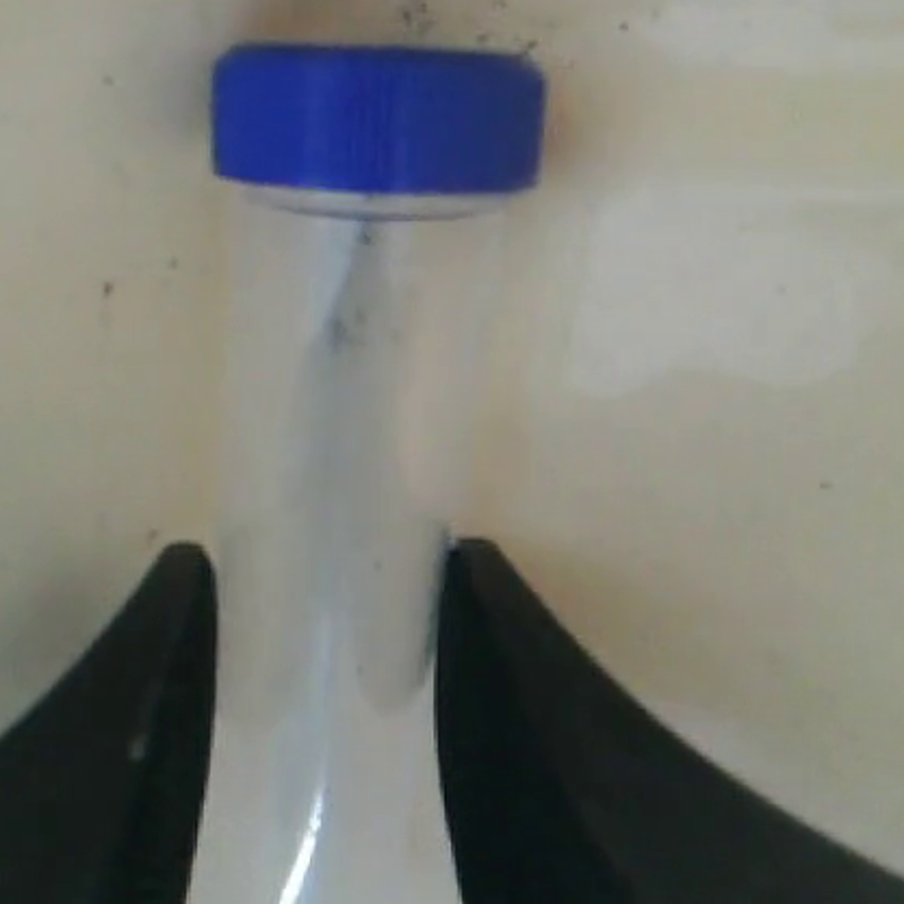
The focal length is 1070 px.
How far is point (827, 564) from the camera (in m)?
0.115
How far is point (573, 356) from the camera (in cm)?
11.9
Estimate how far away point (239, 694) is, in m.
0.133
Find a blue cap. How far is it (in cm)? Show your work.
Location: (378, 118)
Endpoints: (213, 117), (542, 125)
Size in pixels = √((542 - 213)² + (125 - 117)²) = 329 px
Actual size ≈ 3.2 cm
Distance = focal length · actual size / size in pixels = 1070 · 3.2 / 329 = 10.4 cm
